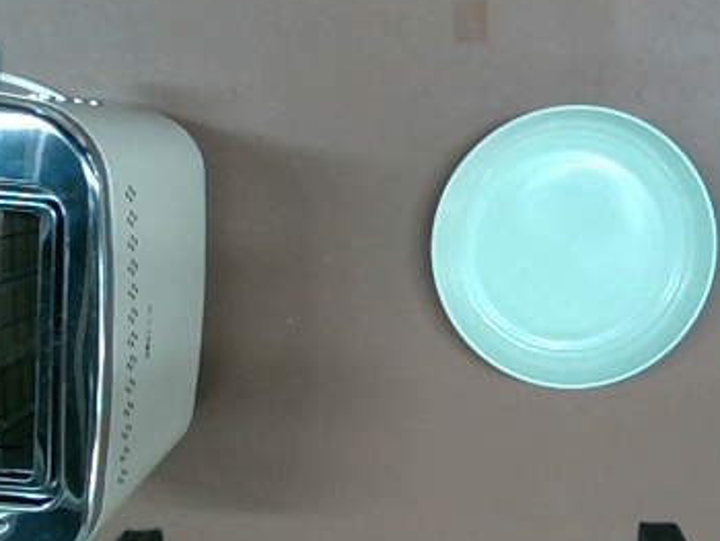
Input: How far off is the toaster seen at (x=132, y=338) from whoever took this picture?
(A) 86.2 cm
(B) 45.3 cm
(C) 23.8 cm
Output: B
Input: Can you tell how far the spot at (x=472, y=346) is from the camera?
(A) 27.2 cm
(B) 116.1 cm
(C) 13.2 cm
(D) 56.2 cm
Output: D
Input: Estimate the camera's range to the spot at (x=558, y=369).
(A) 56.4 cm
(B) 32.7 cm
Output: A
